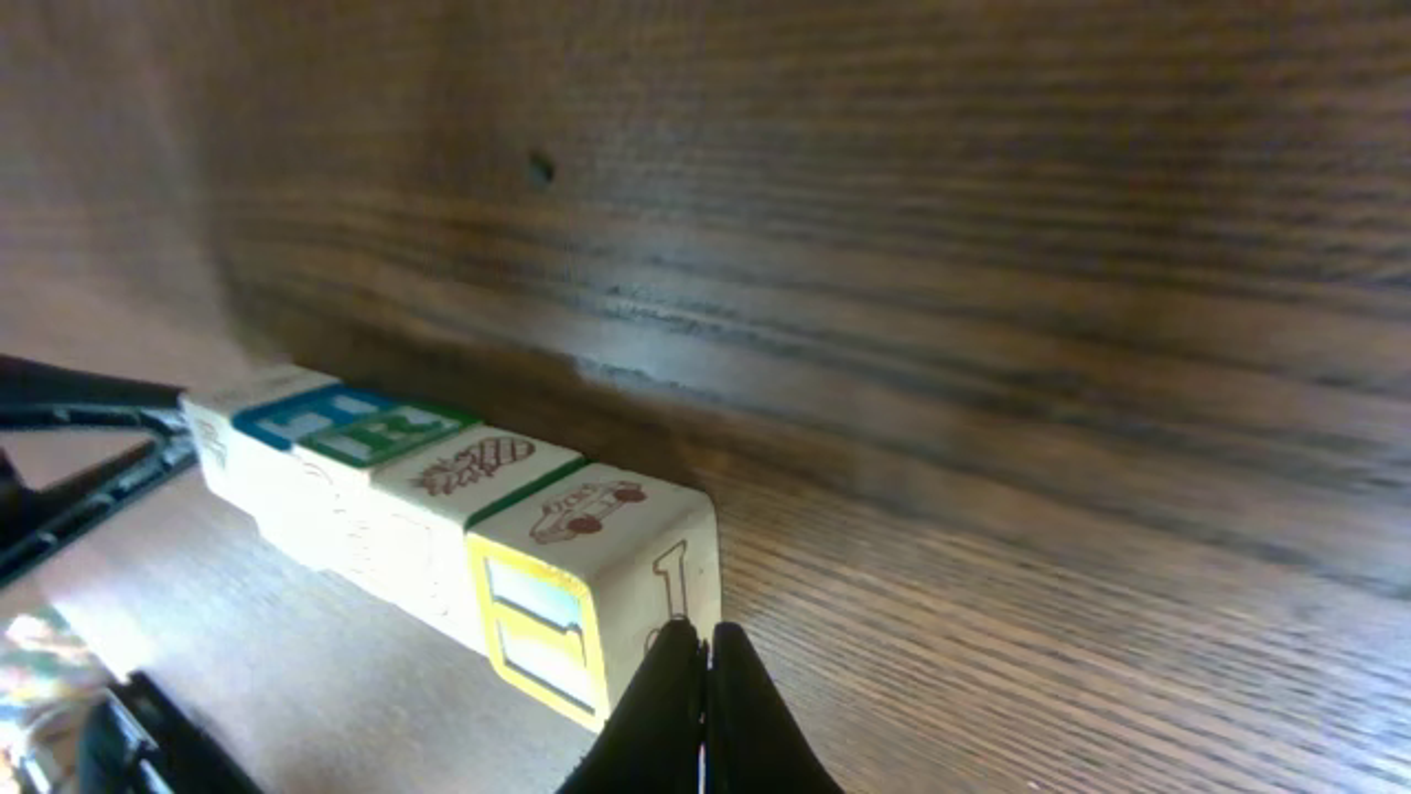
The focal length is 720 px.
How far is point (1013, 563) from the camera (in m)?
0.10
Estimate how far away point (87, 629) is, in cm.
62.2
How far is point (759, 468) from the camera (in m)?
0.12
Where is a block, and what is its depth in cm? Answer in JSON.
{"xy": [596, 559], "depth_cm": 10.6}
